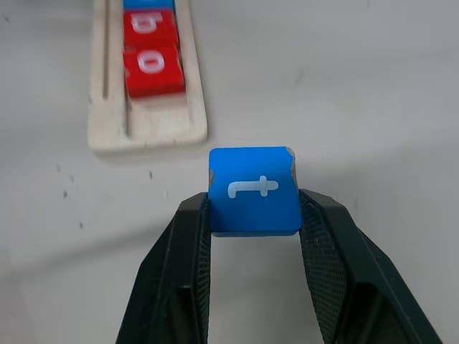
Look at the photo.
Input: To bring the blue block located at (254, 198) horizontally closer to the top red block located at (148, 29), is moving it rightward in the image the wrong way?
Output: yes
Input: When the blue block located at (254, 198) is pulled away from the top red block located at (148, 29), which side of the blue block located at (254, 198) goes last, right or left?
Output: left
